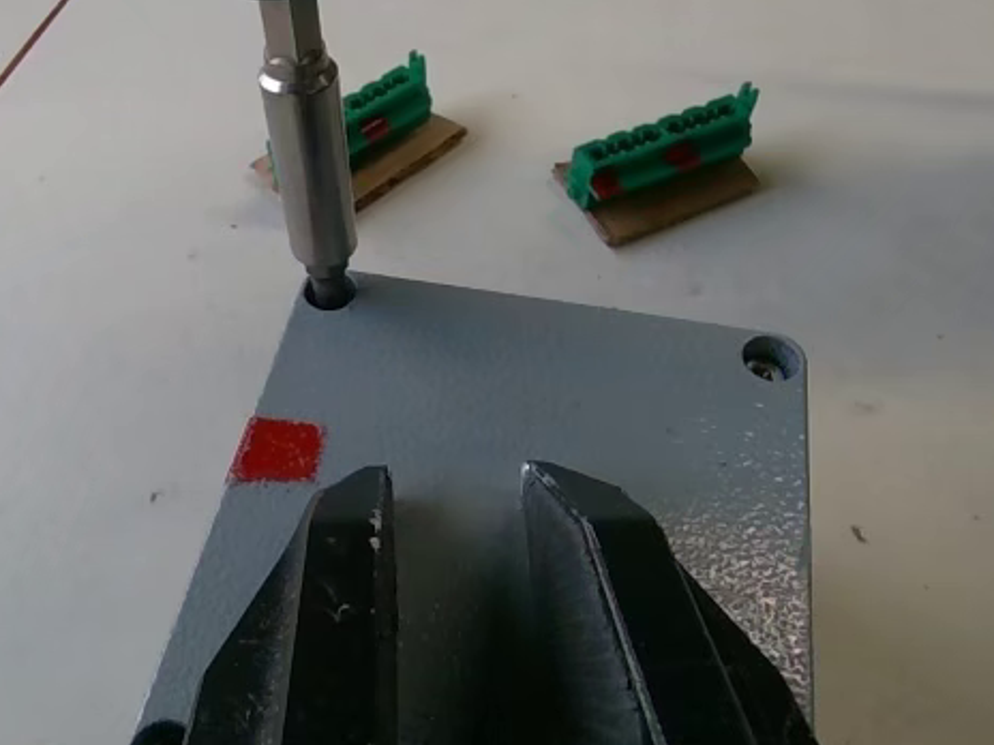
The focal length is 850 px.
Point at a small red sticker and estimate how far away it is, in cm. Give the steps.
Pixel: (281, 448)
Endpoints: (238, 450), (320, 450)
Size in the image = 320 − 238 = 82 px
Physical size ≈ 1.1 cm
Distance from the camera = focal length × physical size ÷ size in the image = 850 × 1.1 ÷ 82 = 11.4 cm
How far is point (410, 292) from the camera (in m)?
0.12
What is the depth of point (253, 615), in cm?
7.5
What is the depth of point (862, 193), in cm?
20.7
